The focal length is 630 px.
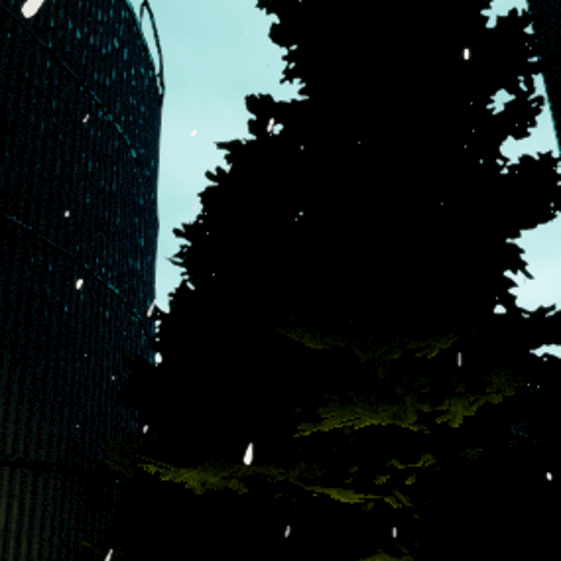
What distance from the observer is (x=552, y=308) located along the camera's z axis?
6.70 m

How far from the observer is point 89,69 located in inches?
450

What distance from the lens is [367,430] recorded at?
7.88 metres

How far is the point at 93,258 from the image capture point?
410 inches

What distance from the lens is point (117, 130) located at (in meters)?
12.1

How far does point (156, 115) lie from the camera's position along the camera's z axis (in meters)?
15.5

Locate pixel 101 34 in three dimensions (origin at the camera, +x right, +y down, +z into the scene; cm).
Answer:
(-306, -423, 1213)

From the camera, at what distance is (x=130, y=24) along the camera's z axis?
13.6 meters

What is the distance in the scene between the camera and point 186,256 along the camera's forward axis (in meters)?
10.5

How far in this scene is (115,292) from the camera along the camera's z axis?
10.9 metres
